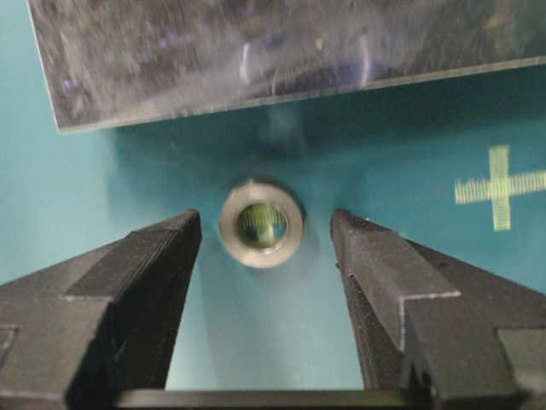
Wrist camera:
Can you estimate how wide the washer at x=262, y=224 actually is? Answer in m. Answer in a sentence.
A grasp on the washer at x=262, y=224 requires a jaw opening of about 0.026 meters.
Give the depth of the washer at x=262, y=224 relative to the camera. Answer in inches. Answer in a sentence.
From the lens, the washer at x=262, y=224 is about 6.8 inches away.
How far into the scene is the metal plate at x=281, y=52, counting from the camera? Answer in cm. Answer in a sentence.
From the lens, the metal plate at x=281, y=52 is about 13.6 centimeters away.
